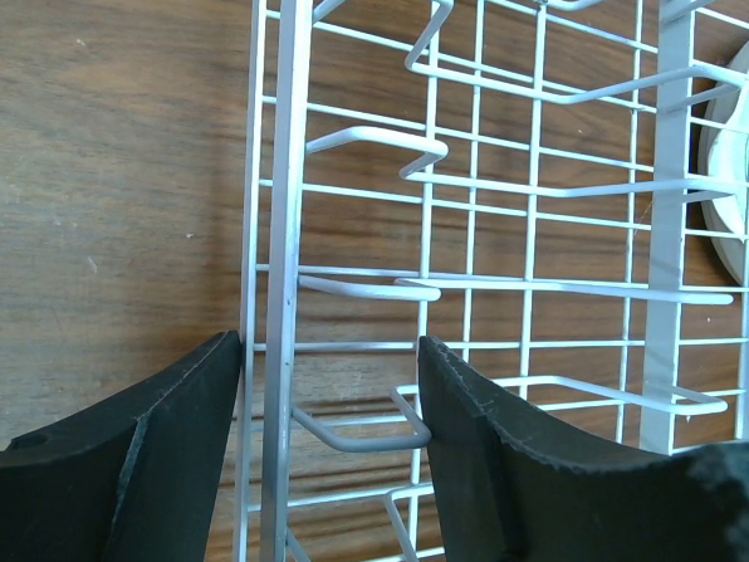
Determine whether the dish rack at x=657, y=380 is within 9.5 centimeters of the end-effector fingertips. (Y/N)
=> N.
